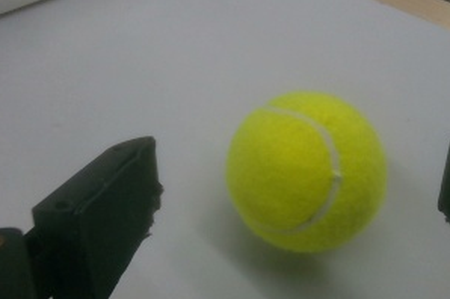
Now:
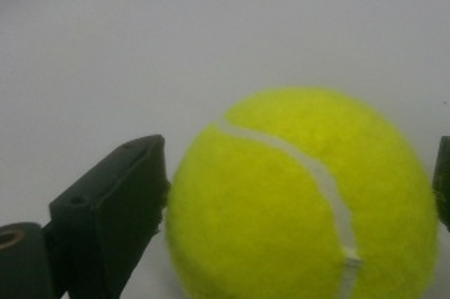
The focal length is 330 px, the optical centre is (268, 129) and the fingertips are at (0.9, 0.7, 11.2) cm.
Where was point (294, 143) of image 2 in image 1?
[311, 118]
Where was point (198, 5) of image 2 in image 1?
[228, 27]
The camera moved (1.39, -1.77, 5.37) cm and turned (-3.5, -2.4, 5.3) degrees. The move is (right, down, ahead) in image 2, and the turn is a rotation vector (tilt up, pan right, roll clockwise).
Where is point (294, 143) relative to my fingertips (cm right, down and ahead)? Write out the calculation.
In image 1: (311, 118)
Lens distortion: small
Without the rotation = (311, 118) rotated by (3.5, 2.4, -5.3) degrees = (323, 93)
Disparity in y = 93 - 143 = -50 px
Pixels from centre = 93 - 129 = -36 px
Depth = (focal length * move down - pixels from centre * move ahead) / disparity = (330 * (-1.77) - (-36) * 5.37) / (-50) = (-584.1 - (-193.32)) / (-50) = -390.78 / (-50) = 7.8 cm
Right of the camera = (x - centre x) * depth / focal length = (294 - 268) * 7.8 / 330 = 0.6 cm
Down from the camera = (y - centre y) * depth / focal length = (143 - 129) * 7.8 / 330 = 0.3 cm
From the fingertips = (right, down, depth) - fingertips = (0.6, 0.3, 7.8) - (0.9, 0.7, 11.2) = (-0.3, -0.4, -3.4) cm
If I closed now, would that point be between the fingertips? maybe
